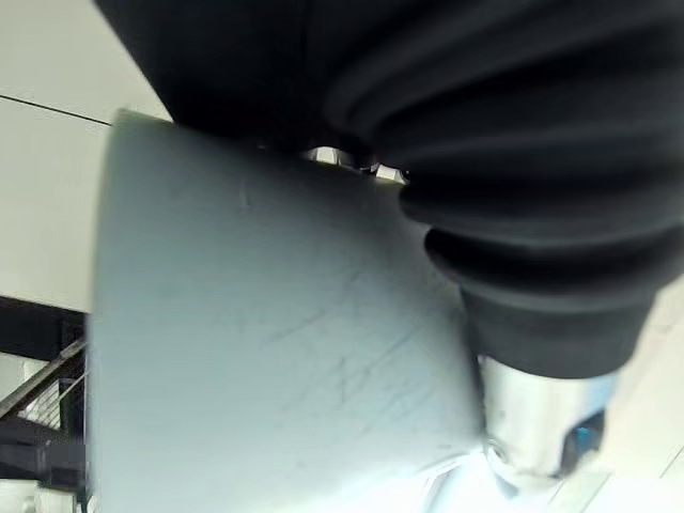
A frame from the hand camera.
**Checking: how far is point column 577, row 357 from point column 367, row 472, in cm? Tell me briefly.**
The 3D distance between point column 577, row 357 and point column 367, row 472 comes to 5.0 centimetres.

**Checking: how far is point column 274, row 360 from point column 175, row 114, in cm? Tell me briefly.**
The 3D distance between point column 274, row 360 and point column 175, row 114 comes to 6.3 centimetres.

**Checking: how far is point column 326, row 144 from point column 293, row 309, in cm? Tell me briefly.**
The 3D distance between point column 326, row 144 and point column 293, row 309 comes to 4.6 centimetres.

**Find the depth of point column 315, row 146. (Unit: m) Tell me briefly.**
Point column 315, row 146 is at a depth of 0.087 metres.

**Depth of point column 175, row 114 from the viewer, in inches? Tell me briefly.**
Point column 175, row 114 has a depth from the camera of 3.1 inches.

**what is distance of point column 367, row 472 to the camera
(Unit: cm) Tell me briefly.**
From the lens, point column 367, row 472 is about 7.1 centimetres away.

